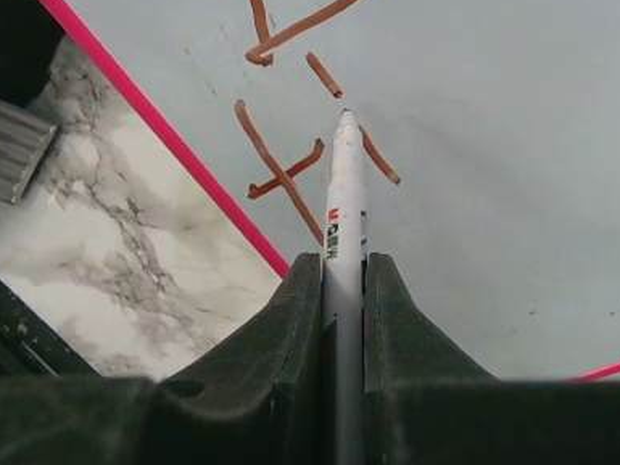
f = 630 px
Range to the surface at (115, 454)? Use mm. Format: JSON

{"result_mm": 35}

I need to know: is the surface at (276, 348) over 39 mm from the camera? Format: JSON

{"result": true}

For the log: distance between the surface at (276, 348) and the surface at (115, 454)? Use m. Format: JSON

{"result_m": 0.057}

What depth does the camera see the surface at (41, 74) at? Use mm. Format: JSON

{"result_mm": 488}

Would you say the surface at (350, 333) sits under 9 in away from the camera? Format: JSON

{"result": true}

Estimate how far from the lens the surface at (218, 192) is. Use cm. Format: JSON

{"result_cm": 22.0}

